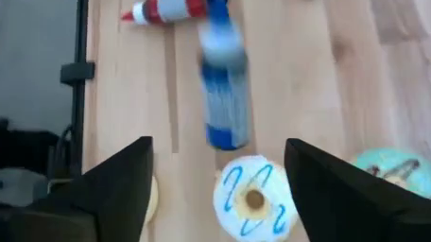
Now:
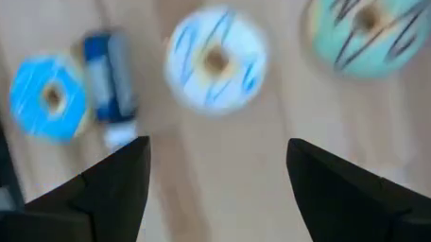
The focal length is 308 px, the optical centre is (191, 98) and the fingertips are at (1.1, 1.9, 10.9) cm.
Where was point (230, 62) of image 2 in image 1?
[265, 205]
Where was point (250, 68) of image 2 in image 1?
[281, 215]
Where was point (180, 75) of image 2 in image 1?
[224, 203]
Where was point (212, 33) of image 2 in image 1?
[254, 177]
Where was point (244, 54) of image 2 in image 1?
[277, 202]
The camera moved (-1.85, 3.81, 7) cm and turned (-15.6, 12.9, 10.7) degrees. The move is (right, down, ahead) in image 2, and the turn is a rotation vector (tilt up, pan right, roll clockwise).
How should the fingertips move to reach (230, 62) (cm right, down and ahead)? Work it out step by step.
Match in image 1: (265, 205)
Lens distortion: small
Corrected for the turn = (265, 205) rotated by (15.6, -12.9, -10.7) degrees = (202, 107)
Parallax in y = 107 - 62 = 45 px
Pixels from centre = 107 - 98 = 9 px
Depth = (focal length * move down - pixels from centre * move ahead) / parallax = (308 * 3.81 - 9 * 7) / 45 = (1173.48 - 63) / 45 = 1110.48 / 45 = 24.7 cm
Right of the camera = (x - centre x) * depth / focal length = (230 - 191) * 24.7 / 308 = 3.1 cm
Down from the camera = (y - centre y) * depth / focal length = (62 - 98) * 24.7 / 308 = -2.9 cm
From the fingertips = (right, down, depth) - fingertips = (3.1, -2.9, 24.7) - (1.1, 1.9, 10.9) = (2.0, -4.8, 13.8) cm
If I closed now, would that point be between the fingertips? no
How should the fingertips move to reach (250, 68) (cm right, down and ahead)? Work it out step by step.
Match in image 1: (281, 215)
Lens distortion: small
Corrected for the turn = (281, 215) rotated by (15.6, -12.9, -10.7) degrees = (217, 113)
Parallax in y = 113 - 68 = 45 px
Pixels from centre = 113 - 98 = 15 px
Depth = (focal length * move down - pixels from centre * move ahead) / parallax = (308 * 3.81 - 15 * 7) / 45 = (1173.48 - 105) / 45 = 1068.48 / 45 = 23.7 cm
Right of the camera = (x - centre x) * depth / focal length = (250 - 191) * 23.7 / 308 = 4.5 cm
Down from the camera = (y - centre y) * depth / focal length = (68 - 98) * 23.7 / 308 = -2.3 cm
From the fingertips = (right, down, depth) - fingertips = (4.5, -2.3, 23.7) - (1.1, 1.9, 10.9) = (3.4, -4.2, 12.8) cm
If I closed now, would that point be between the fingertips? no
